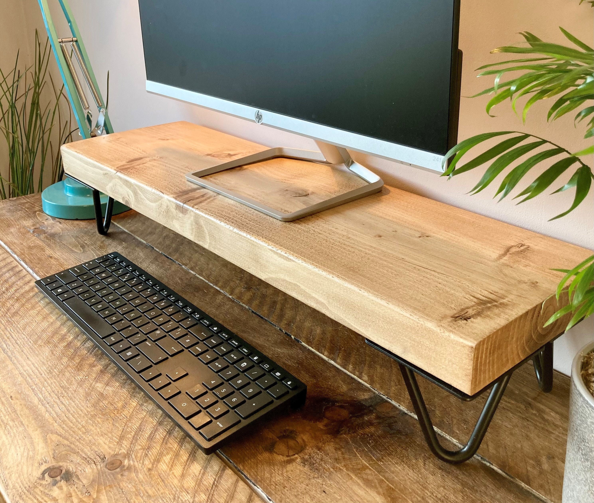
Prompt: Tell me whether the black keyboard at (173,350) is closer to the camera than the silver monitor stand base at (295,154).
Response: yep

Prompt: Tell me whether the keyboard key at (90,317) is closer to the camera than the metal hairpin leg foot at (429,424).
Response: nope

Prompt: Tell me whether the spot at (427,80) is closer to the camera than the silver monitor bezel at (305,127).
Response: yep

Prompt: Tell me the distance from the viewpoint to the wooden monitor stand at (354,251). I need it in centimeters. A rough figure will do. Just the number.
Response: 108

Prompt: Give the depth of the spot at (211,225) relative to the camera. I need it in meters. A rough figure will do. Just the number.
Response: 1.17

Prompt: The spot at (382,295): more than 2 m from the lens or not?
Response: nope

